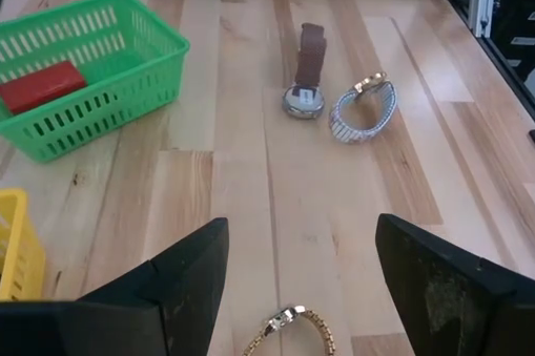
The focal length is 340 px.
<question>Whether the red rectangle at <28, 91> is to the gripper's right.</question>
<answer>no</answer>
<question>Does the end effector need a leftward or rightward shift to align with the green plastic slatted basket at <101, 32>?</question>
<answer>left</answer>
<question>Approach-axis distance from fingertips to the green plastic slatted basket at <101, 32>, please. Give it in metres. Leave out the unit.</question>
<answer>0.247</answer>
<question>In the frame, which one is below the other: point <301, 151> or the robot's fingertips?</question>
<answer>the robot's fingertips</answer>
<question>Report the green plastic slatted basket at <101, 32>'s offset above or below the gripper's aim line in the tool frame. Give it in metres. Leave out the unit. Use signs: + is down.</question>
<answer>-0.070</answer>
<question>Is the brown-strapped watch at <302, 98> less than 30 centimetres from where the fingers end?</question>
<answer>yes</answer>
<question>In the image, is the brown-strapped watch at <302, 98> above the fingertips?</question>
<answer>yes</answer>
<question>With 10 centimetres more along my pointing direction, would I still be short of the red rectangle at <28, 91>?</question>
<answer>yes</answer>
